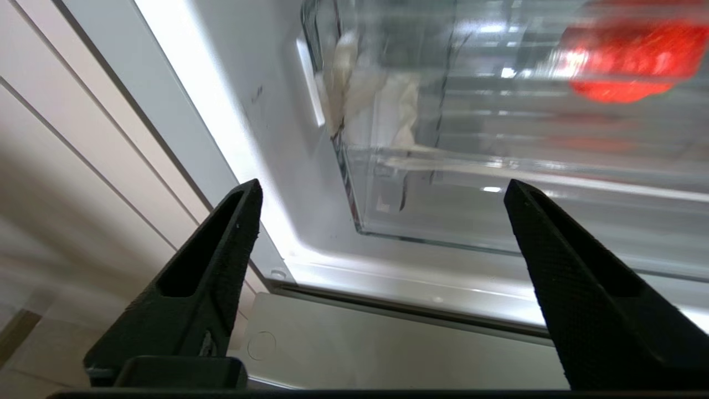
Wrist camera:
the spot at pixel [138, 160] or the spot at pixel [283, 325] in front - the spot at pixel [138, 160]
